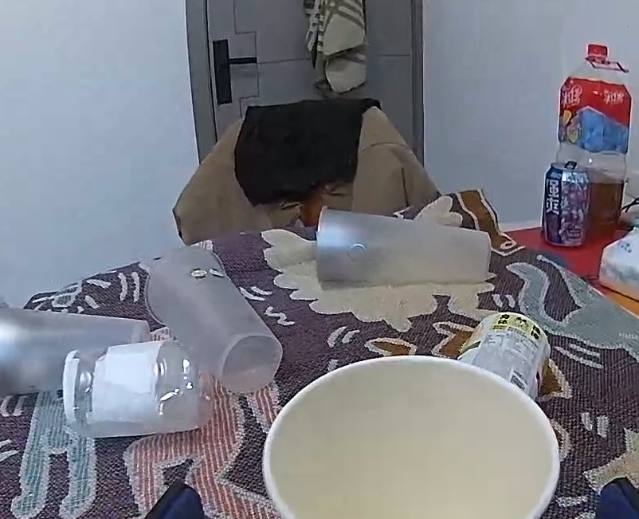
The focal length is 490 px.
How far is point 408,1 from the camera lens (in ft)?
5.86

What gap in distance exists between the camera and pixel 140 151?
169.5cm

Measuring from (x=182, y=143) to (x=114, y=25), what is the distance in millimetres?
534

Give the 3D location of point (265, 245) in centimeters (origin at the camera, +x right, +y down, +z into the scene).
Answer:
(-6.7, -1.9, 60.6)

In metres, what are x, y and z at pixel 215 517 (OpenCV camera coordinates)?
(-0.069, 0.153, 0.267)

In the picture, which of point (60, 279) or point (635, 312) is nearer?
point (635, 312)

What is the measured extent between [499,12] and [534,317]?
1.30 metres

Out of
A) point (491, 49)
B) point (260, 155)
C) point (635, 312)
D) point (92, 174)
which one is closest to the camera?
point (635, 312)

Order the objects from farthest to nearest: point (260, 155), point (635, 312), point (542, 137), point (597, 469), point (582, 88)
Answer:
point (542, 137) > point (260, 155) > point (582, 88) > point (635, 312) > point (597, 469)

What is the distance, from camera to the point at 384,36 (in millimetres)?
1814

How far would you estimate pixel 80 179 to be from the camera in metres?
1.65

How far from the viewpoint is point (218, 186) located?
1130mm

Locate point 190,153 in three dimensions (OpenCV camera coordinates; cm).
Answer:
(-48.2, -40.3, 176.1)

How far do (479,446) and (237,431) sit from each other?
0.23 m

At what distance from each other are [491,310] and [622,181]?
36.6 centimetres

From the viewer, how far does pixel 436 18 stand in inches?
67.96

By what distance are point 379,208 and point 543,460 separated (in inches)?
35.74

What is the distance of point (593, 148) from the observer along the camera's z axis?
0.61 metres

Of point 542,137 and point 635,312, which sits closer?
point 635,312

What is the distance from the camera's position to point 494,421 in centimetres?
15.0

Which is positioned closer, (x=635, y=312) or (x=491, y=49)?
(x=635, y=312)

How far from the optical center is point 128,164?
1696mm

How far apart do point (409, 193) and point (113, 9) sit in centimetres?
130.2
